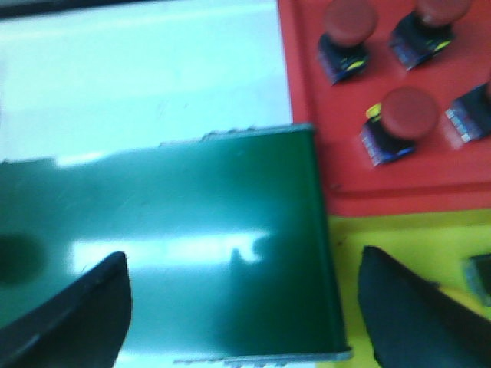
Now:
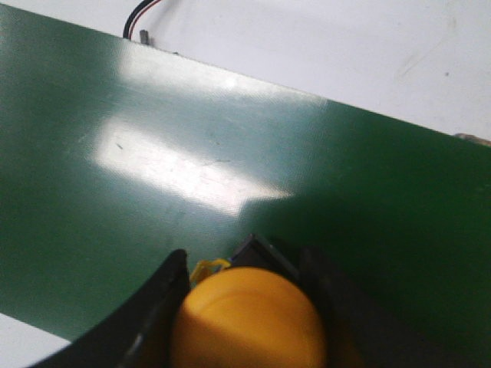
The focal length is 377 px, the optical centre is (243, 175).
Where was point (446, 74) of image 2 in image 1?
[187, 102]
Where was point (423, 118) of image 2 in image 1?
[183, 135]
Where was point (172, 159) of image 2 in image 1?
out of view
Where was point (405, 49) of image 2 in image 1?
[156, 96]
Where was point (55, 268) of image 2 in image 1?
out of view
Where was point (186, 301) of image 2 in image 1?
on the gripper
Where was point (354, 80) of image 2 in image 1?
[131, 129]
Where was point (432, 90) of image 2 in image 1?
[182, 115]
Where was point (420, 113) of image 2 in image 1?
[180, 133]
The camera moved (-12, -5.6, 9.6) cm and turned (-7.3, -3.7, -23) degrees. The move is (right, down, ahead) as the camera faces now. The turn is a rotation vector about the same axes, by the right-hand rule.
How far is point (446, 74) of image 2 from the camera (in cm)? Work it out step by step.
In image 1: (187, 102)
Lens distortion: small
Corrected for the turn = (187, 102) rotated by (7.3, 3.7, 23) degrees = (253, 40)
Disparity in x = 253 - 446 = -193 px
Pixels from centre = 253 - 243 = 10 px
Depth = (focal length * move right - pixels from centre * move ahead) / disparity = (377 * (-12) - 10 * 9.6) / (-193) = (-4524 - 96) / (-193) = -4620 / (-193) = 23.9 cm
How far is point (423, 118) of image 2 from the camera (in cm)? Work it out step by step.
In image 1: (183, 135)
Lens distortion: small
Corrected for the turn = (183, 135) rotated by (7.3, 3.7, 23) degrees = (236, 71)
Disparity in x = 236 - 423 = -187 px
Pixels from centre = 236 - 243 = -7 px
Depth = (focal length * move right - pixels from centre * move ahead) / disparity = (377 * (-12) - (-7) * 9.6) / (-187) = (-4524 - (-67.2)) / (-187) = -4456.8 / (-187) = 23.8 cm
